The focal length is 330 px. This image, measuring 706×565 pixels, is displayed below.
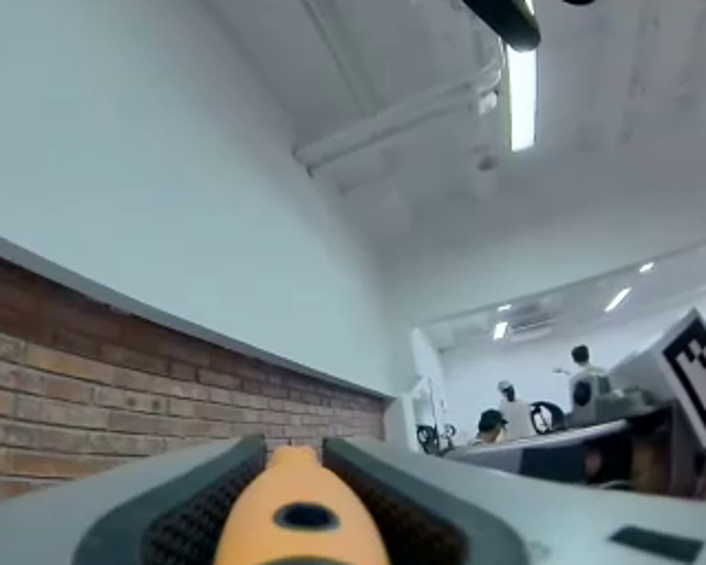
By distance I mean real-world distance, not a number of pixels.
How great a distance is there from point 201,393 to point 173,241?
515 millimetres

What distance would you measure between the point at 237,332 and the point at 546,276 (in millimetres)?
3083

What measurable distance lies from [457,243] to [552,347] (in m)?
2.82

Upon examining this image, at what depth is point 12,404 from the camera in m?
0.45

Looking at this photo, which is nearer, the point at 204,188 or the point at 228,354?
the point at 204,188

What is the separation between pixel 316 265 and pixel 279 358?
740mm

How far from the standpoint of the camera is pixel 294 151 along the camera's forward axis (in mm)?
2077

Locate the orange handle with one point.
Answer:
(281, 526)

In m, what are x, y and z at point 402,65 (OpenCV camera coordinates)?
(0.399, -1.538, 2.159)

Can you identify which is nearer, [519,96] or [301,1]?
[301,1]

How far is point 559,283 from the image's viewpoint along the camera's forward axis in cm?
308.7

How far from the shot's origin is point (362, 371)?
2275 mm

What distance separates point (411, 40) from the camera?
1.99m

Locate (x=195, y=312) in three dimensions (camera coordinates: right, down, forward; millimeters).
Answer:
(-455, 89, 895)

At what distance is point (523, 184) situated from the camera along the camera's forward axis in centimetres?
345.2

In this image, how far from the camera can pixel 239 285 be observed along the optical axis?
3.756ft

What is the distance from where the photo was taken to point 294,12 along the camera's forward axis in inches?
62.39

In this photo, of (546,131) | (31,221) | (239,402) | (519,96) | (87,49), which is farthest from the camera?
(546,131)
